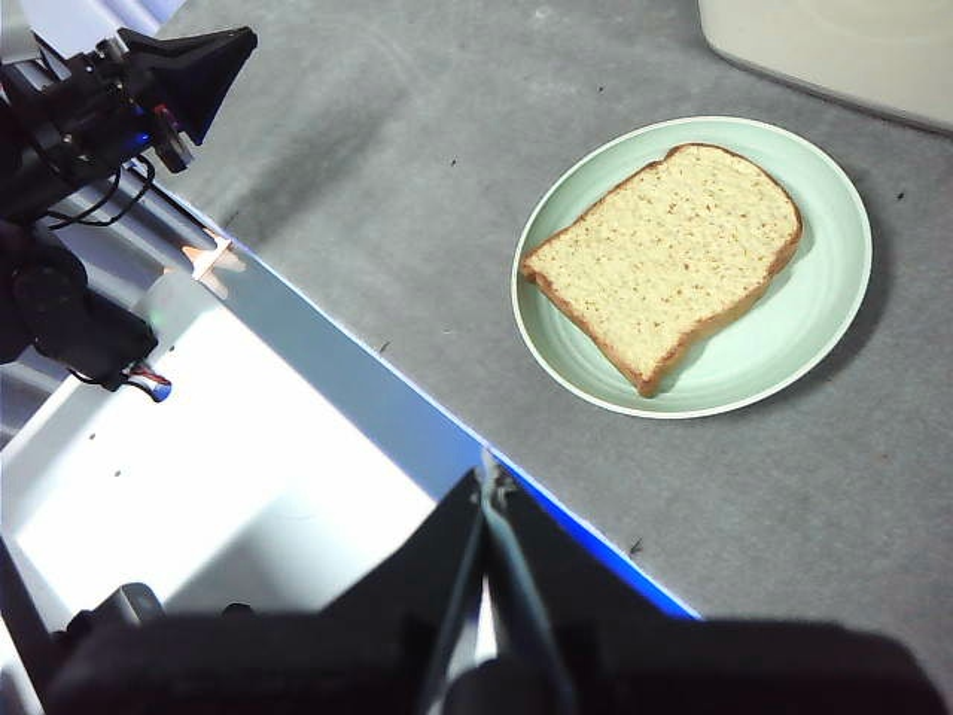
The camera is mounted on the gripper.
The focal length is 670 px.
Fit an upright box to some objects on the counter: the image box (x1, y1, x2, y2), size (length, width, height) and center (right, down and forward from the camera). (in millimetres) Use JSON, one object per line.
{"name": "light green plate", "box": [512, 116, 873, 419], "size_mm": [191, 187, 24], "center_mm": [119, -54, 393]}

